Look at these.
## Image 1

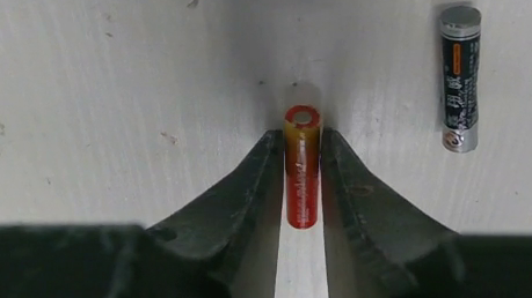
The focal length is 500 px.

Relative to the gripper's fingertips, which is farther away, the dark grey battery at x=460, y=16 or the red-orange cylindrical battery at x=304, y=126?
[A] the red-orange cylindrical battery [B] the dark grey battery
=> B
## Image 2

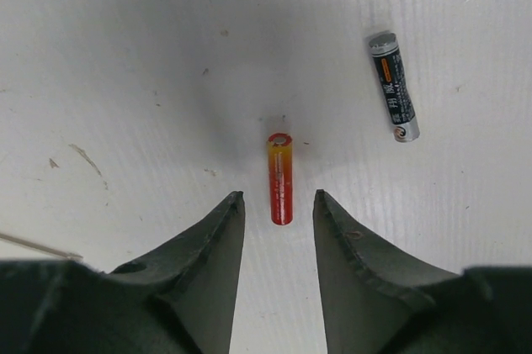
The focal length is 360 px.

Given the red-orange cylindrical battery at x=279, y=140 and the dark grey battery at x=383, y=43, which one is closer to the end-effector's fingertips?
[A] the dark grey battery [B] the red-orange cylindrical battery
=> B
